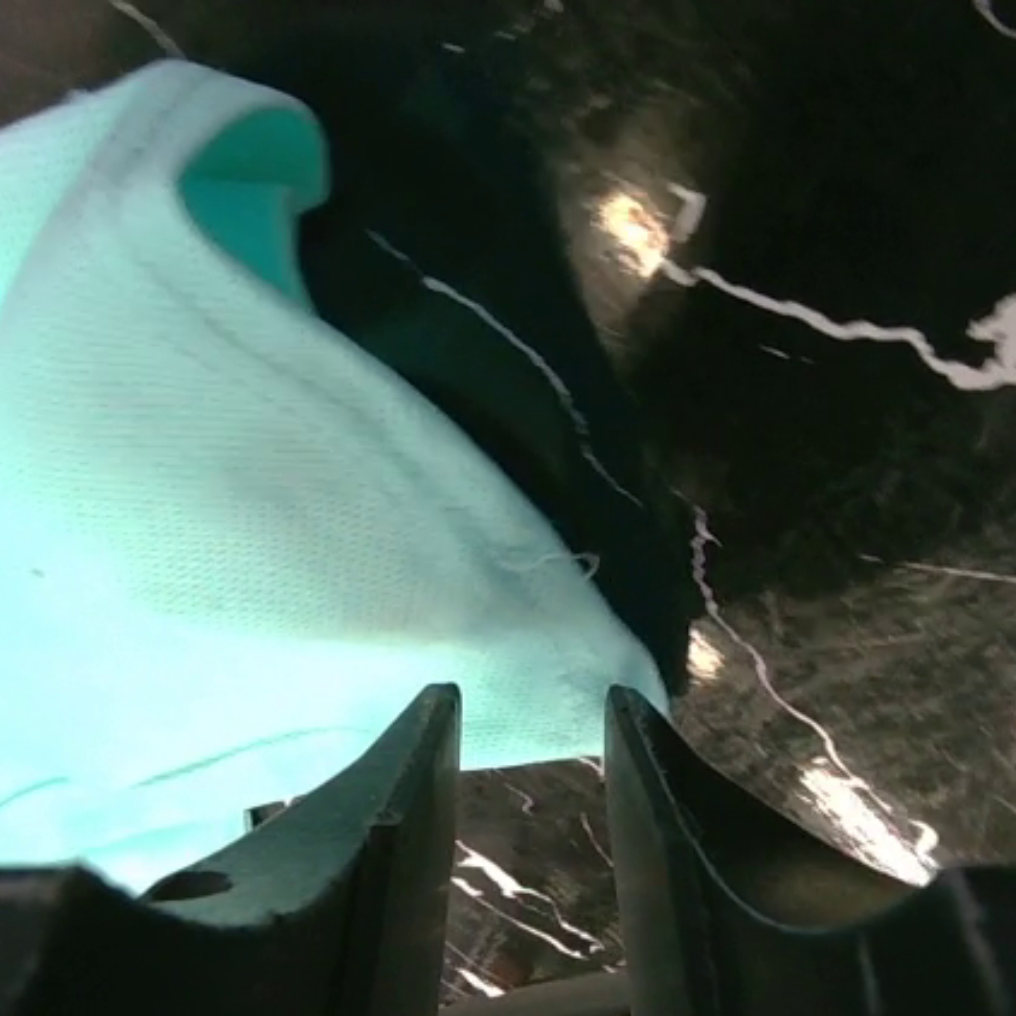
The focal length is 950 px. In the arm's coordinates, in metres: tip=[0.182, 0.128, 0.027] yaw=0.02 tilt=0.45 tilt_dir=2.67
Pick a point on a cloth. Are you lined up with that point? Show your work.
Cloth: at (172, 542)
Where the gripper would land: (540, 694)
Offset right in the image ≈ -0.059 m
Offset up in the image ≈ 0.022 m
Image right, in the arm's axes = (cos(yaw), sin(yaw)) = (cos(0.02), sin(0.02)) = (1.000, 0.020)
Image up, in the arm's axes = (-sin(yaw), cos(yaw)) = (-0.020, 1.000)
Move = offset right × image right + offset up × image up = -0.059 × (1.000, 0.020) + 0.022 × (-0.020, 1.000) = (-0.059, 0.021) m
Goal = tip + move = (0.182, 0.128) + (-0.059, 0.021) = (0.123, 0.149) m
Length of the move = √((-0.059)² + 0.021²) = 0.063 m
Lined up (within 0.02 m)? 0.063 ≥ 0.02, so no
